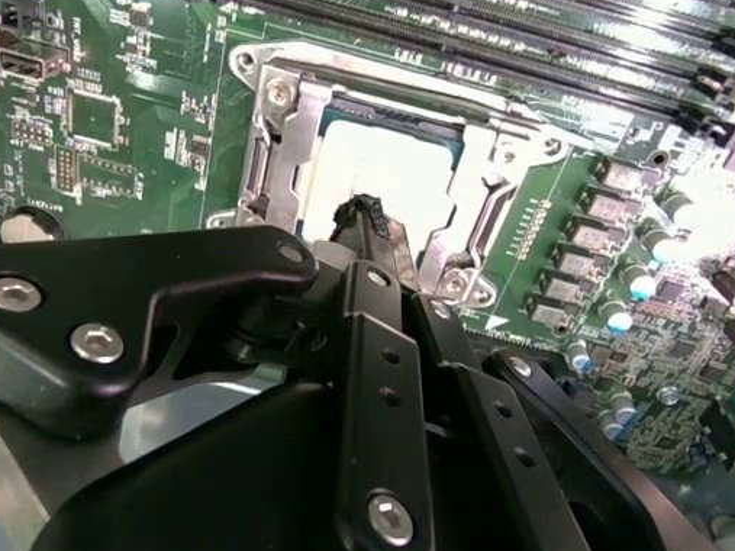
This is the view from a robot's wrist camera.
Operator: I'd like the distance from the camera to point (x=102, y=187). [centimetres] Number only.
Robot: 19.2
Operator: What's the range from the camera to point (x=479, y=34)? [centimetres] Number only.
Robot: 16.0
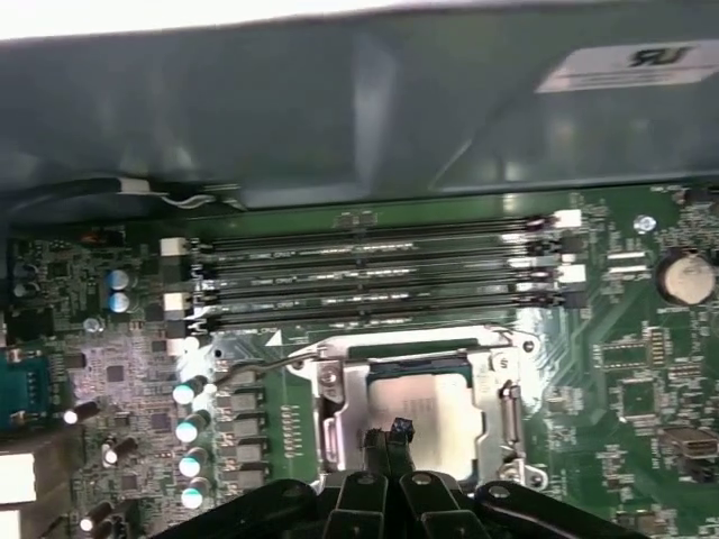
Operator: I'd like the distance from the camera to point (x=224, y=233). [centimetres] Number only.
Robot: 18.2
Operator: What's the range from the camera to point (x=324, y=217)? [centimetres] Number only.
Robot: 18.2
